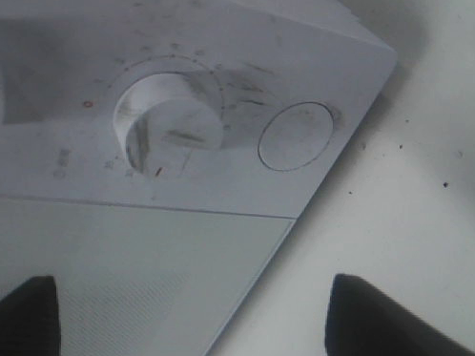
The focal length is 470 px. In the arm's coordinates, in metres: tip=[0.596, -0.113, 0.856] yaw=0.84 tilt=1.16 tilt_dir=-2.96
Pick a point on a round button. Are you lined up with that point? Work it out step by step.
Round button: at (296, 138)
Where the gripper would land if lowered vertically: (471, 307)
Offset right in the picture ~ -0.039 m
Offset up in the picture ~ 0.070 m
Picture right, in the arm's axes = (cos(yaw), sin(yaw)) = (cos(0.84), sin(0.84)) = (0.667, 0.745)
Picture up, in the arm's axes = (-sin(yaw), cos(yaw)) = (-0.745, 0.667)
Move = offset right * picture right + offset up * picture up = -0.039 * (0.667, 0.745) + 0.070 * (-0.745, 0.667) = (-0.078, 0.018) m
Target = tip + move = (0.596, -0.113) + (-0.078, 0.018) = (0.518, -0.095) m
Length of the move = sqrt((-0.078)**2 + 0.018**2) = 0.080 m
Lined up (within 0.02 m)? 0.080 >= 0.02, so no
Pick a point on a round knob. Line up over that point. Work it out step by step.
Round knob: at (166, 118)
Where the gripper would land if lowered vertically: (471, 307)
Offset right in the picture ~ -0.027 m
Offset up in the picture ~ 0.062 m
Picture right, in the arm's axes = (cos(yaw), sin(yaw)) = (cos(0.84), sin(0.84)) = (0.667, 0.745)
Picture up, in the arm's axes = (-sin(yaw), cos(yaw)) = (-0.745, 0.667)
Move = offset right * picture right + offset up * picture up = -0.027 * (0.667, 0.745) + 0.062 * (-0.745, 0.667) = (-0.064, 0.021) m
Target = tip + move = (0.596, -0.113) + (-0.064, 0.021) = (0.532, -0.092) m
Length of the move = sqrt((-0.064)**2 + 0.021**2) = 0.067 m
Lined up before moving (within 0.02 m)? 0.067 >= 0.02, so no
